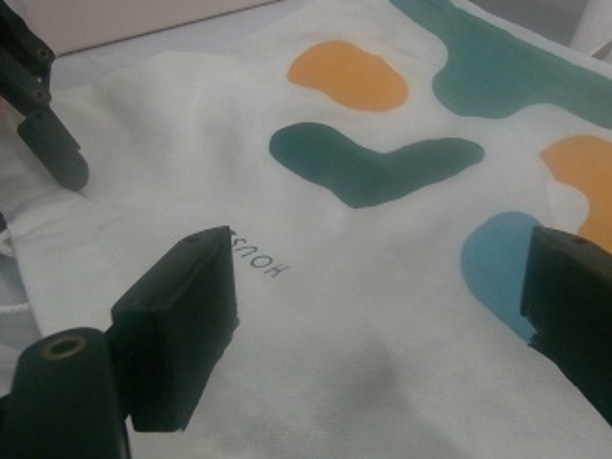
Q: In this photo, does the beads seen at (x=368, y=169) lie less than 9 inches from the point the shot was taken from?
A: I don't see the beads anywhere in the frame.
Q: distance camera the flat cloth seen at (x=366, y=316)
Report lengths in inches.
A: Its depth is about 6.1 inches.
